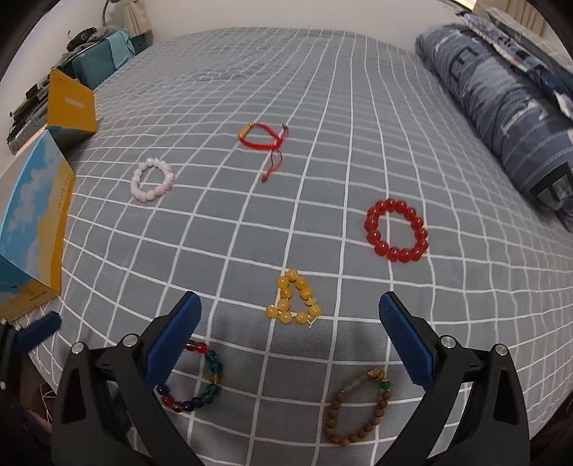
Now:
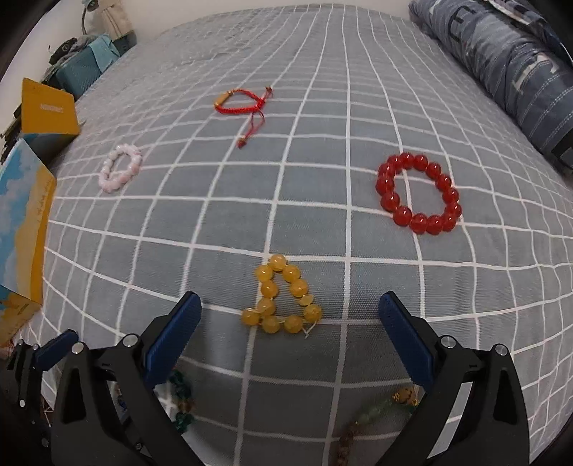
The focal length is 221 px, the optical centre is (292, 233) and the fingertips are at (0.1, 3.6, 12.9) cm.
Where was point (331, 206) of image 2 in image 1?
[331, 237]
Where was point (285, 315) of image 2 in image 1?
[296, 311]
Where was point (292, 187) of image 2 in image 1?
[303, 220]
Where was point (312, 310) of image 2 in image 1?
[314, 309]
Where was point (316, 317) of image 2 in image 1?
[317, 314]
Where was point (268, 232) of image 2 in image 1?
[286, 252]
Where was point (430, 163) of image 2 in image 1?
[408, 207]
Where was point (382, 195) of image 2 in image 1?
[368, 232]
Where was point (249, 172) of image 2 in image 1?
[271, 204]
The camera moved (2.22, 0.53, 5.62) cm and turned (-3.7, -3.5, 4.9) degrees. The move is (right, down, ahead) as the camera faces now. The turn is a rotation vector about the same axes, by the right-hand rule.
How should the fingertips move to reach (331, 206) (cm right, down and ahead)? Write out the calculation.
Same point in image 1: (331, 237)
Lens distortion: small
With the camera's turn undone = (331, 237) rotated by (3.7, 3.5, -4.9) degrees = (345, 219)
Shift in x = 345 - 331 = 14 px
Pixels from centre = 345 - 292 = 53 px
Depth = (focal length * move right - pixels from centre * move ahead) / shift = (221 * 2.22 - 53 * 5.62) / 14 = (490.62 - 297.86) / 14 = 192.76 / 14 = 13.8 cm
Right of the camera = (x - centre x) * depth / focal length = (331 - 292) * 13.8 / 221 = 2.4 cm
Down from the camera = (y - centre y) * depth / focal length = (206 - 233) * 13.8 / 221 = -1.7 cm
From the fingertips = (right, down, depth) - fingertips = (2.4, -1.7, 13.8) - (0.1, 3.6, 12.9) = (2.3, -5.3, 0.9) cm
Between the fingers? no
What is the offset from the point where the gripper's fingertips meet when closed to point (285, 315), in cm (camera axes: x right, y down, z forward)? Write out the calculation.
Same point in image 1: (296, 311)
Lens distortion: small
With the camera's turn undone = (296, 311) rotated by (3.7, 3.5, -4.9) degrees = (315, 294)
Shift in x = 315 - 285 = 30 px
Pixels from centre = 315 - 292 = 23 px
Depth = (focal length * move right - pixels from centre * move ahead) / shift = (221 * 2.22 - 23 * 5.62) / 30 = (490.62 - 129.26) / 30 = 361.36 / 30 = 12.0 cm
Right of the camera ~ -0.4 cm
Down from the camera ~ 4.7 cm
From the fingertips = (right, down, depth) - fingertips = (-0.4, 4.7, 12.0) - (0.1, 3.6, 12.9) = (-0.5, 1.1, -0.9) cm
Between the fingers? yes
